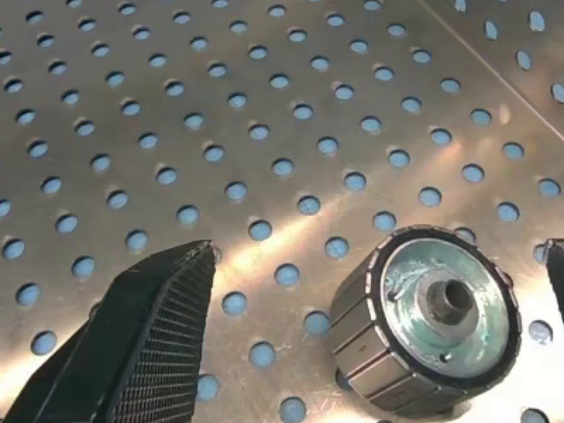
Query: In three-dimensional space, how far apart are the spot at pixel (238, 347) and the spot at pixel (219, 157)? Tell me briefly.
Result: Just about 2.7in.
Query: How much distance separates the camera from the spot at pixel (250, 152)? Tell me briefly.
Result: I'd estimate 7.8in.
Query: what depth is the spot at pixel (409, 2) at
Tell me briefly.
Result: 9.0in.
